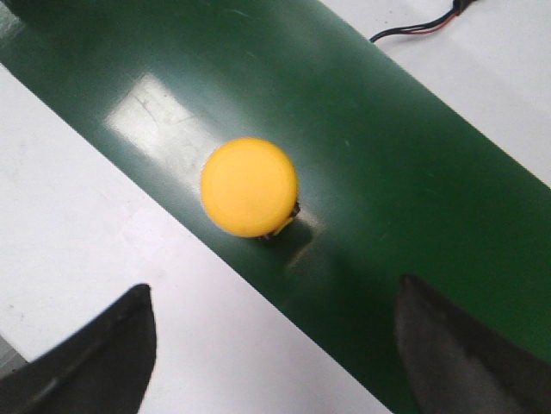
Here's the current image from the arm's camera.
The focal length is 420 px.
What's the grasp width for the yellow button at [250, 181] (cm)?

approximately 2.9 cm

